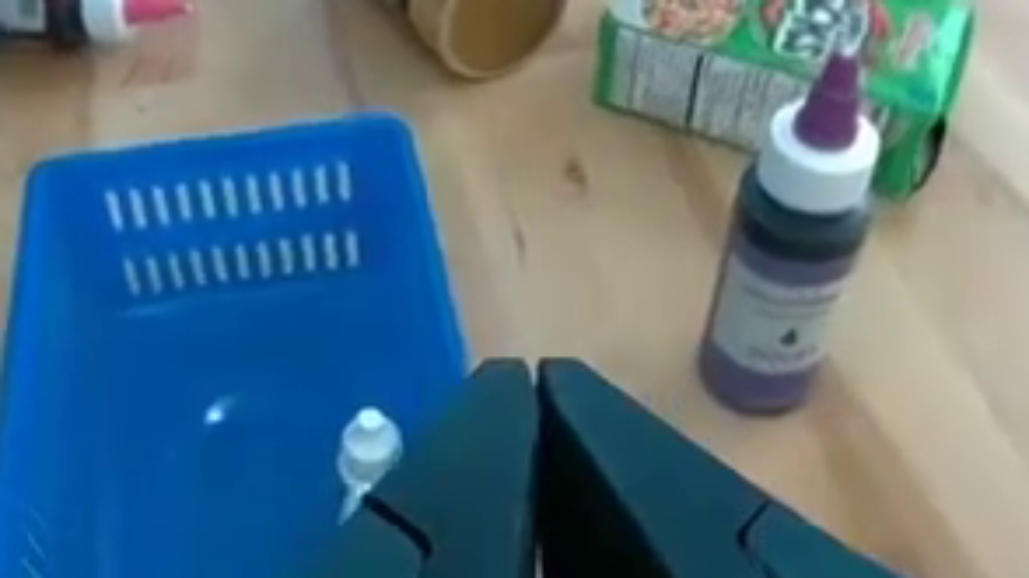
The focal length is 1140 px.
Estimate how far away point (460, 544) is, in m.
0.069
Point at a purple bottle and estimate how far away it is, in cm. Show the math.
Location: (799, 201)
Opposite edges: (737, 212), (859, 242)
Apparent span = √((859 − 737)² + (242 − 212)²) = 126 px
True span ≈ 3.1 cm
Depth = focal length × true span ÷ apparent span = 1140 × 3.1 ÷ 126 = 28.0 cm
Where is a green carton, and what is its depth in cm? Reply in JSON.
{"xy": [729, 8], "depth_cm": 41.0}
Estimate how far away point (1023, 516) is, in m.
0.311
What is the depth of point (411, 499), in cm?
7.5
